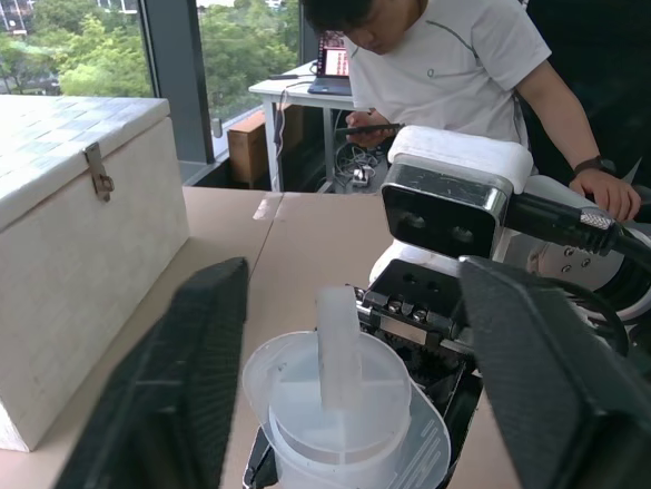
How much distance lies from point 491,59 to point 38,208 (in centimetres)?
94.0

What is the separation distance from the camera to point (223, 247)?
0.57 m

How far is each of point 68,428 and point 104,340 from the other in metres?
0.09

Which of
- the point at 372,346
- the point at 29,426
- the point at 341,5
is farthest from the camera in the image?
the point at 341,5

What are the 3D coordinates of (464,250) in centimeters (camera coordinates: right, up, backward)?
(4.9, -0.2, -15.7)

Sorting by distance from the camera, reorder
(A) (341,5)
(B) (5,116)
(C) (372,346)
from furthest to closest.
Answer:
1. (A) (341,5)
2. (B) (5,116)
3. (C) (372,346)

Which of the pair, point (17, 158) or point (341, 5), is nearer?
point (17, 158)

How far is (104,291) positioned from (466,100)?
88.6cm

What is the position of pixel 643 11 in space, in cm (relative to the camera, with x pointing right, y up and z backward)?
(67.1, 49.1, -93.5)

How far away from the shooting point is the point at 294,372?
0.12 meters

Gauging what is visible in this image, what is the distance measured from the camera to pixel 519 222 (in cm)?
15.6

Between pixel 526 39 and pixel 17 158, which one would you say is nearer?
pixel 17 158

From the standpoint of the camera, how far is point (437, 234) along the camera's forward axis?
15.8 cm

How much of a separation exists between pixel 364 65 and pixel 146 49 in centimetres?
68.5

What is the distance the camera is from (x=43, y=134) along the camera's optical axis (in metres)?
0.38

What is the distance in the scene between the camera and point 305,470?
0.11 m

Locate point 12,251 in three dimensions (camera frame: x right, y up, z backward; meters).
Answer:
(-0.212, -0.005, -0.289)

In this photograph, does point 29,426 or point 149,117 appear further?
point 149,117

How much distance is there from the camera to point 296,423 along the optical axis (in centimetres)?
11.5

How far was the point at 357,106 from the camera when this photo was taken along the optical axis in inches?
48.64

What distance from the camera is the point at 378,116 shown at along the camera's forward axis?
44.44 inches

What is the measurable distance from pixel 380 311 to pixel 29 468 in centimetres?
29.6

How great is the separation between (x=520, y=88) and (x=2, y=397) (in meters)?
1.05
